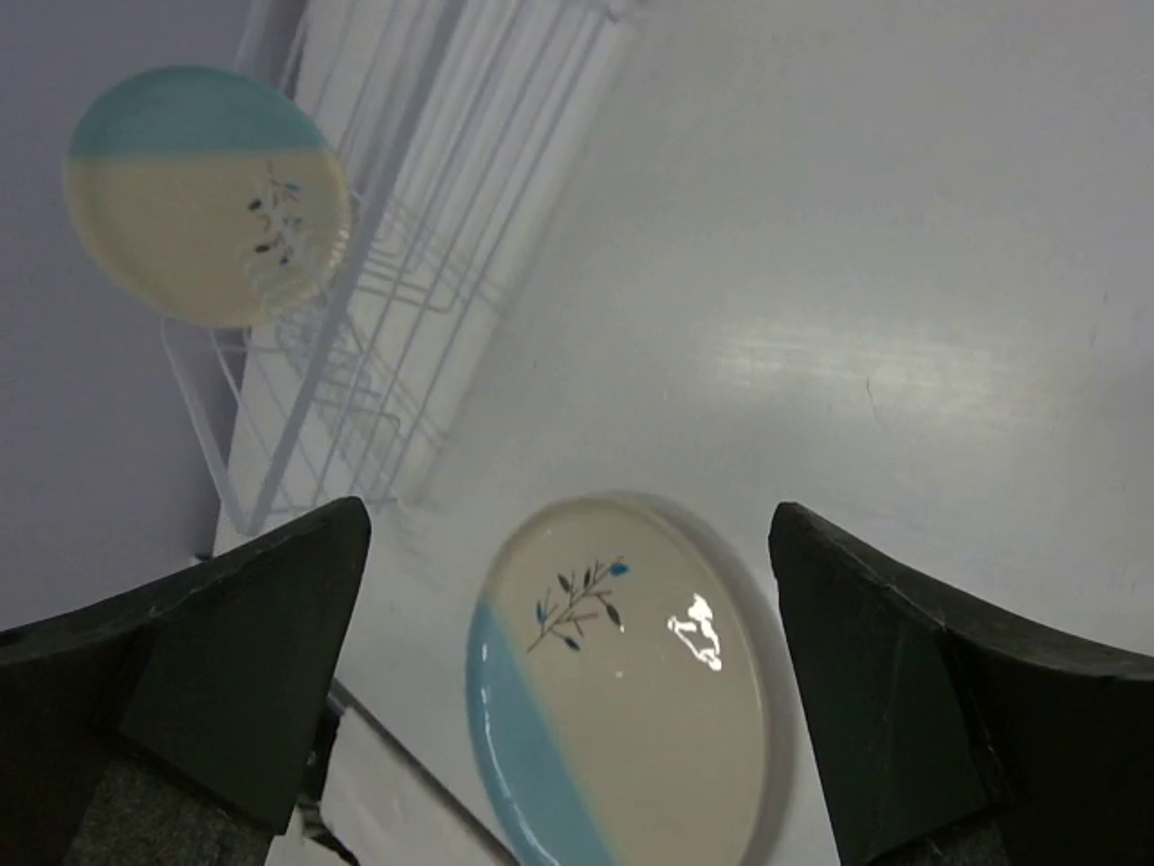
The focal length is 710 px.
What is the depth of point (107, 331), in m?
0.73
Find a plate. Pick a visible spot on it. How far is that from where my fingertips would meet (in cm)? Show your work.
Where the fingertips would meet: at (566, 517), depth ≈ 14.9 cm
Plate: at (206, 190), depth ≈ 55.7 cm
Ahead = object depth - fingertip depth = 55.7 - 14.9 = 40.8 cm
Right of the fingertips ≈ -30.1 cm
Down from the fingertips ≈ -20.8 cm
Total distance = √(ahead² + right² + down²) = √(40.8² + (-30.1)² + (-20.8)²) = 54.8 cm
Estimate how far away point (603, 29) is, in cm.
42.6
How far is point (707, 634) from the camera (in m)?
0.33
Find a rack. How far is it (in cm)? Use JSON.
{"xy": [455, 107], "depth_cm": 53.7}
